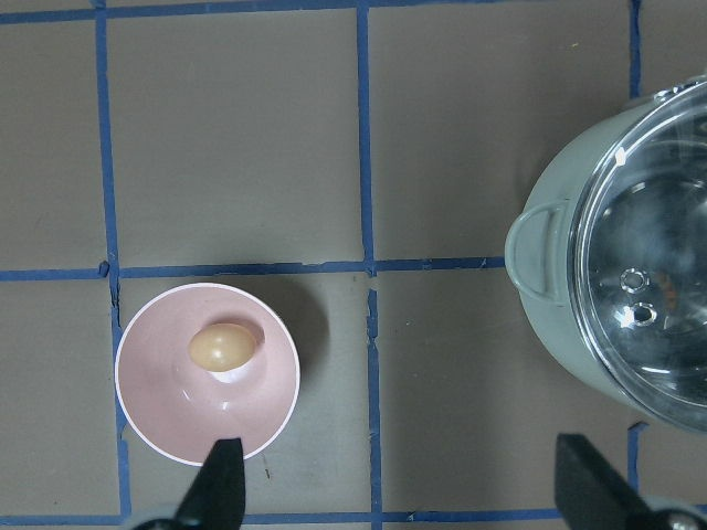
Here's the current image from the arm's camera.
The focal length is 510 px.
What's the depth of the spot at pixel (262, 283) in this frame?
about 474 mm
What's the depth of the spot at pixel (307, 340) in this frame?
about 476 mm
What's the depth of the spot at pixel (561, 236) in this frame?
about 345 mm
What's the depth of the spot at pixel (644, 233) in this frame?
about 415 mm
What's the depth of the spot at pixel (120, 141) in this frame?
about 470 mm
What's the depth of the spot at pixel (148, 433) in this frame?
about 417 mm
